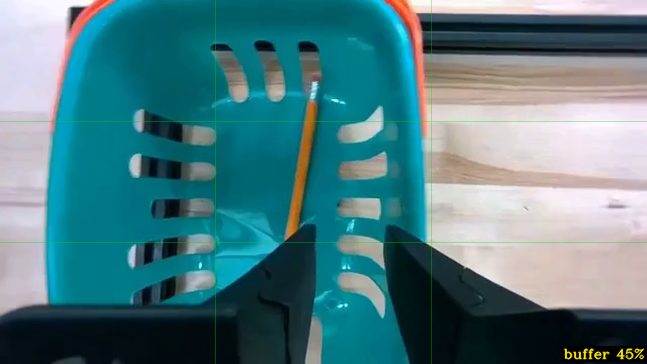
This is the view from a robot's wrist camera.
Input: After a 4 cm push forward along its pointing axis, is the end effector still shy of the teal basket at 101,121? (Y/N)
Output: Y
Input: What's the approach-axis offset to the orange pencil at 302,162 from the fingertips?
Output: Roughly 13.2 cm ahead of the tips.
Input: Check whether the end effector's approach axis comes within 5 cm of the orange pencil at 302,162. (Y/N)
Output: Y
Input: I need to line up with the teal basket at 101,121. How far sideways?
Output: 12.2 cm to the left to line up with the teal basket at 101,121.
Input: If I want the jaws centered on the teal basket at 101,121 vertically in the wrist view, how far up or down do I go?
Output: I'd say 3.0 cm up.
